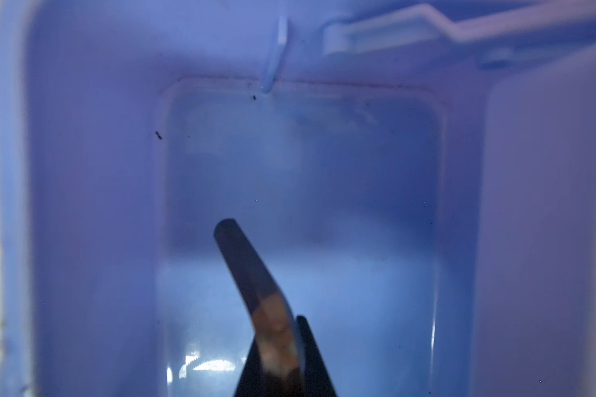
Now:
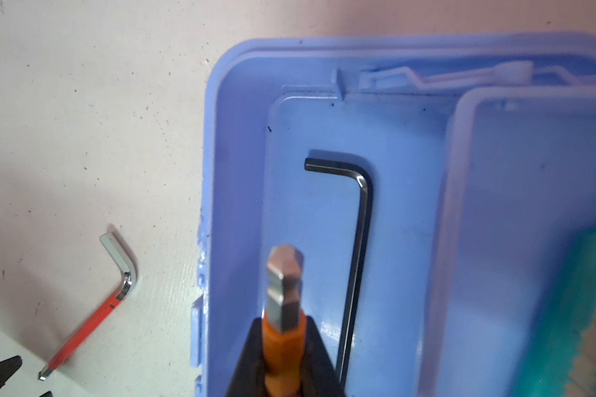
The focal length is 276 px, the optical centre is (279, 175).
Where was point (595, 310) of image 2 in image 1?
moved
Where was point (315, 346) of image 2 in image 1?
on the gripper
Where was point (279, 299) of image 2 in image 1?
moved
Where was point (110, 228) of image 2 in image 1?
out of view
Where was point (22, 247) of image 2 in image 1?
out of view
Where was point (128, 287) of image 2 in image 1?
out of view
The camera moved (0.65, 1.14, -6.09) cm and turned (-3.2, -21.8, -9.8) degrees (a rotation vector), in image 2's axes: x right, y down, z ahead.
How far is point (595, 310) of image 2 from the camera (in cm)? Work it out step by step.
Same point in image 1: it moved, so can't triangulate
Estimated depth ~ 8.4 cm
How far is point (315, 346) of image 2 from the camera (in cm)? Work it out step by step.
Same point in image 1: it moves with the camera, so can't triangulate
Estimated depth ~ 7.7 cm
